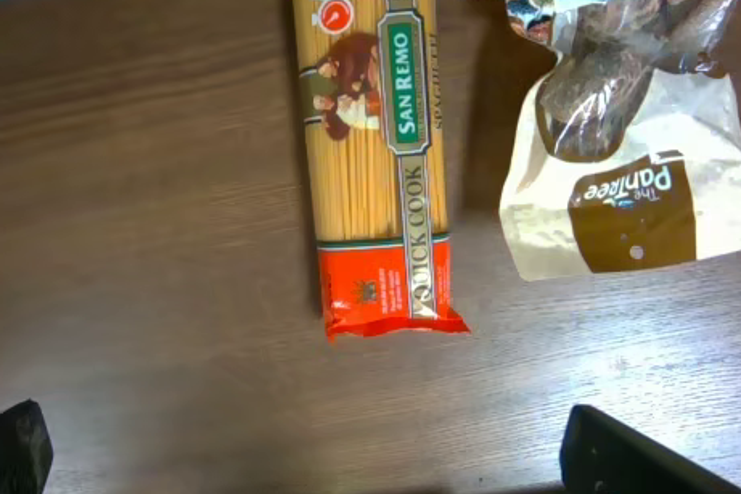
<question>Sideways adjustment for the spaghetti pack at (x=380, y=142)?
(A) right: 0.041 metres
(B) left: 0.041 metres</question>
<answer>A</answer>
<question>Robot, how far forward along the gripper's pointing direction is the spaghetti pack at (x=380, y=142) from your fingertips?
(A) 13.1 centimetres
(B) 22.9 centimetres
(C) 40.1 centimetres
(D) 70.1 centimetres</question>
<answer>B</answer>
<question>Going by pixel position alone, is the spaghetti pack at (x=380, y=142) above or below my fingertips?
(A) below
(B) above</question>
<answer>B</answer>
